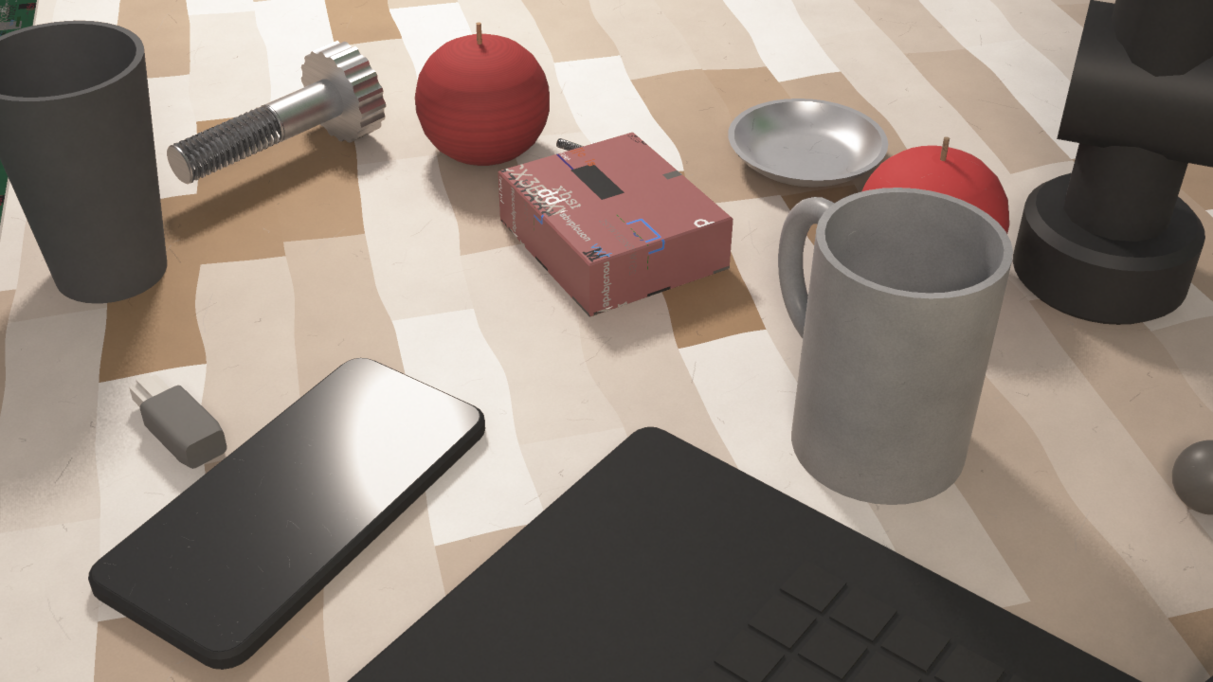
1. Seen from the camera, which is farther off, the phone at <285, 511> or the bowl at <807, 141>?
the bowl
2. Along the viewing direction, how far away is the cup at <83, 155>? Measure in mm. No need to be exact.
547 millimetres
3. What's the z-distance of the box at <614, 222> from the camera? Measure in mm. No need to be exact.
599 millimetres
